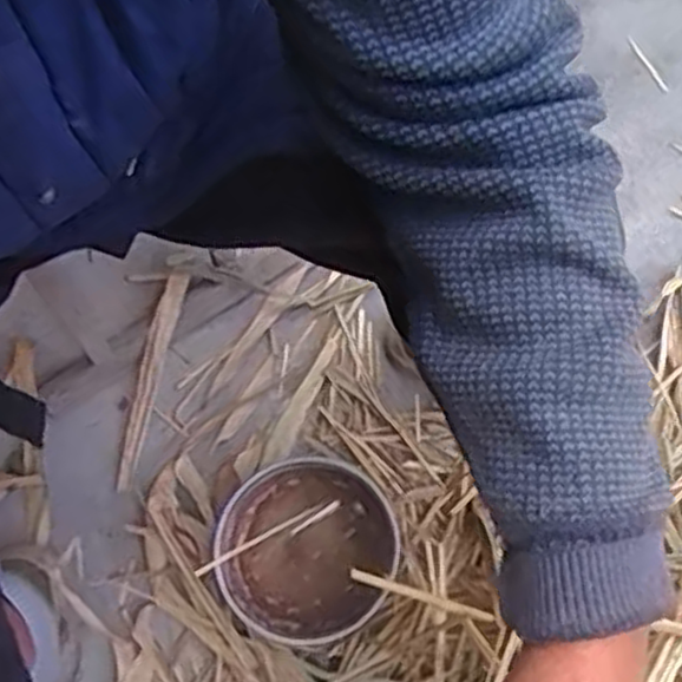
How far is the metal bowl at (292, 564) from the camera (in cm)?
79.5
